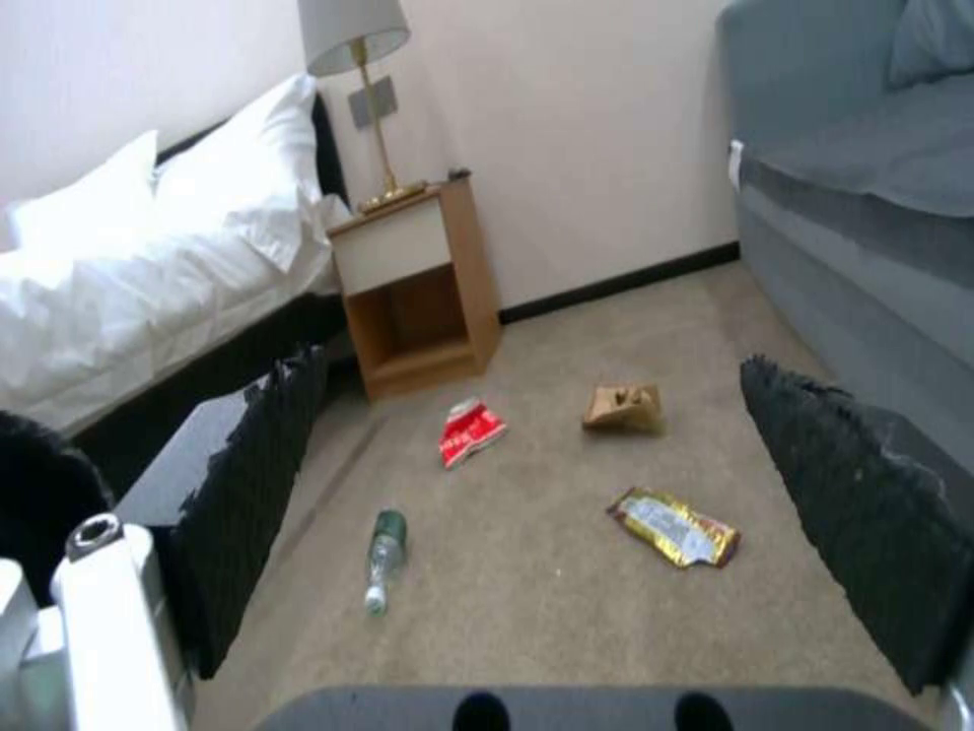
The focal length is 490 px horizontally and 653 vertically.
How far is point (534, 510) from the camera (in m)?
0.88
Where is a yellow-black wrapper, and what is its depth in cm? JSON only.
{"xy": [675, 524], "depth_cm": 69.8}
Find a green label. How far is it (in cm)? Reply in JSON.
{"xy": [391, 524], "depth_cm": 86.8}
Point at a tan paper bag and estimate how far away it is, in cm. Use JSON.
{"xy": [623, 406], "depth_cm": 96.8}
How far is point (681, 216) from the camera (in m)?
1.64
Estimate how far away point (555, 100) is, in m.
1.65
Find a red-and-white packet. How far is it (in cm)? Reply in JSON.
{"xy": [469, 432], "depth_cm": 115.3}
